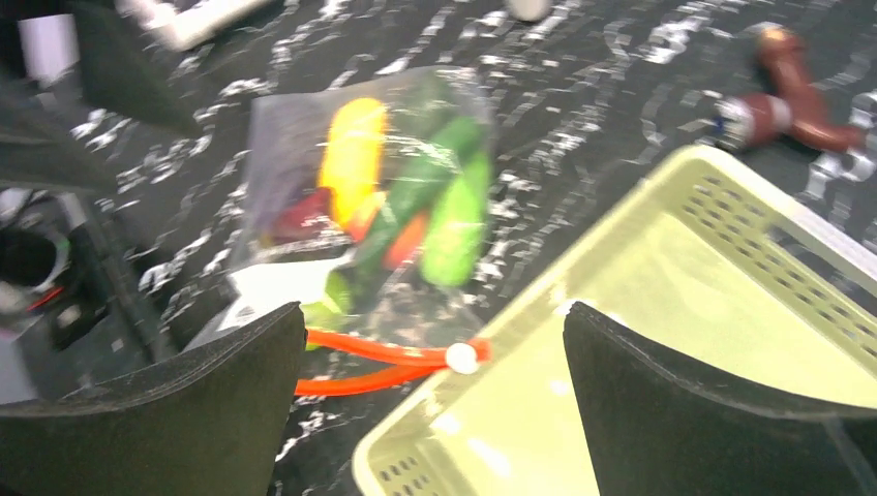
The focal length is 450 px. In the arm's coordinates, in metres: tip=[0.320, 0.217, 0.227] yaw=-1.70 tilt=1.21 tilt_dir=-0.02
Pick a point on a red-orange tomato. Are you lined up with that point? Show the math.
Red-orange tomato: pixel (406, 243)
Spot straight below the gripper: (489, 350)
Offset right in the picture ≈ -0.063 m
Offset up in the picture ≈ 0.084 m
Picture right, in the arm's axes = (cos(yaw), sin(yaw)) = (cos(-1.70), sin(-1.70)) = (-0.129, -0.992)
Picture up, in the arm's axes = (-sin(yaw), cos(yaw)) = (0.992, -0.129)
Move = offset right × picture right + offset up × picture up = -0.063 × (-0.129, -0.992) + 0.084 × (0.992, -0.129) = (0.091, 0.052) m
New position = tip + move = (0.320, 0.217) + (0.091, 0.052) = (0.411, 0.269) m
Distance to move = √(0.091² + 0.052²) = 0.105 m
Lined up (within 0.02 m)? 0.105 ≥ 0.02, so no
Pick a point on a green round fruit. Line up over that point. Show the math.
Green round fruit: pixel (324, 312)
Spot straight below the gripper: (489, 350)
Offset right in the picture ≈ -0.111 m
Offset up in the picture ≈ 0.029 m
Picture right, in the arm's axes = (cos(yaw), sin(yaw)) = (cos(-1.70), sin(-1.70)) = (-0.129, -0.992)
Picture up, in the arm's axes = (-sin(yaw), cos(yaw)) = (0.992, -0.129)
Move = offset right × picture right + offset up × picture up = -0.111 × (-0.129, -0.992) + 0.029 × (0.992, -0.129) = (0.043, 0.106) m
New position = tip + move = (0.320, 0.217) + (0.043, 0.106) = (0.363, 0.323) m
Distance to move = √(0.043² + 0.106²) = 0.114 m
Lined up already (within 0.02 m)? 0.114 ≥ 0.02, so no
